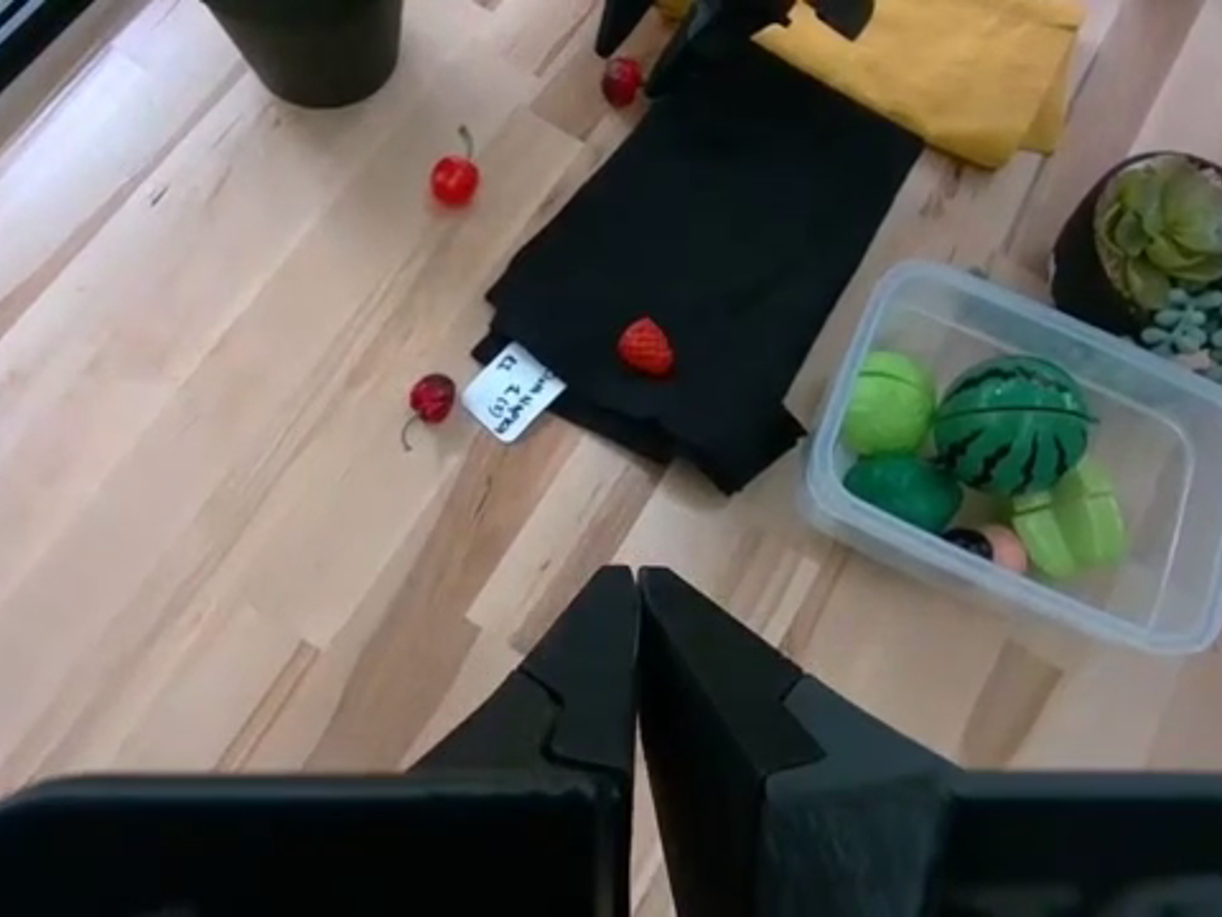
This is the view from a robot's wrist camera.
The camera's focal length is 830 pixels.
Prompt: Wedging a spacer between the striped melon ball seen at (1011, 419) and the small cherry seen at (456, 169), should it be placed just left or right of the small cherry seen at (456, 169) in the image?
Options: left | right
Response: right

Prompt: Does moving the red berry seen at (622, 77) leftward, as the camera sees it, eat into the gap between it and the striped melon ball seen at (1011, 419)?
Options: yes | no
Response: no

